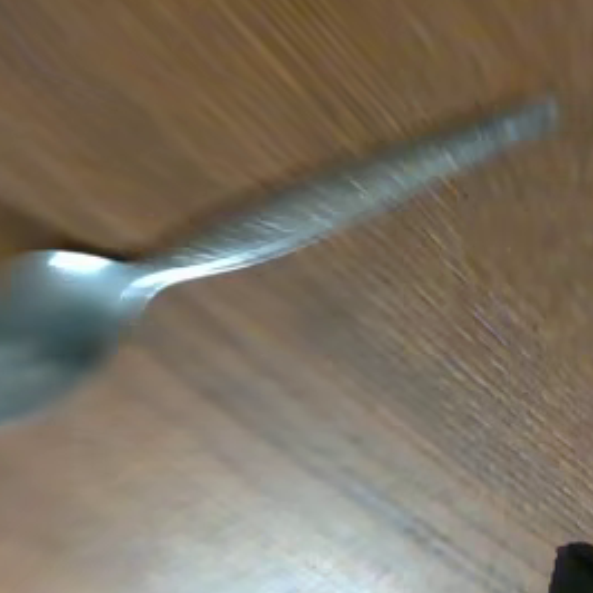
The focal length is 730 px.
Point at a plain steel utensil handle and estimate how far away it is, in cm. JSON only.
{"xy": [362, 190], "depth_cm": 14.9}
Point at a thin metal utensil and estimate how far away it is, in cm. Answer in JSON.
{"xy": [34, 335], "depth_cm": 14.9}
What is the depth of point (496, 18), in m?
0.14
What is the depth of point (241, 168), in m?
0.14
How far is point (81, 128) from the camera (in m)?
0.14
